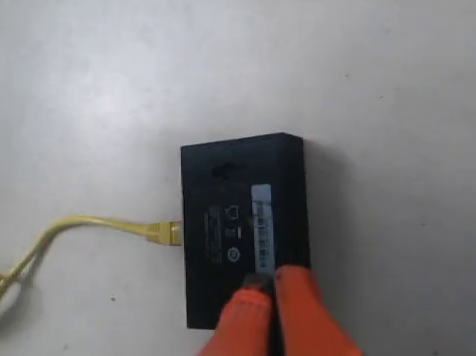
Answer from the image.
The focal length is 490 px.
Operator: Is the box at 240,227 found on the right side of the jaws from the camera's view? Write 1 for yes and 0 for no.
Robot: 0
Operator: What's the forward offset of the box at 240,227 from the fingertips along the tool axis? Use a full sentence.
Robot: The fingertips would draw level with the box at 240,227 after a forward move of 91 mm.
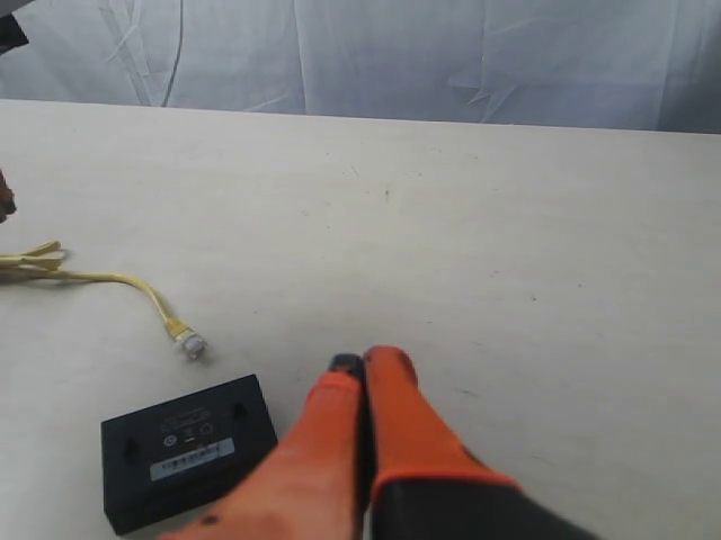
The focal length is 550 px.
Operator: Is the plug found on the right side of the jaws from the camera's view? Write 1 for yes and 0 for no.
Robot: 0
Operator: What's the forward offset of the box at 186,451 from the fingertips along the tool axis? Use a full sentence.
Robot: The fingertips would draw level with the box after a forward move of 128 mm.
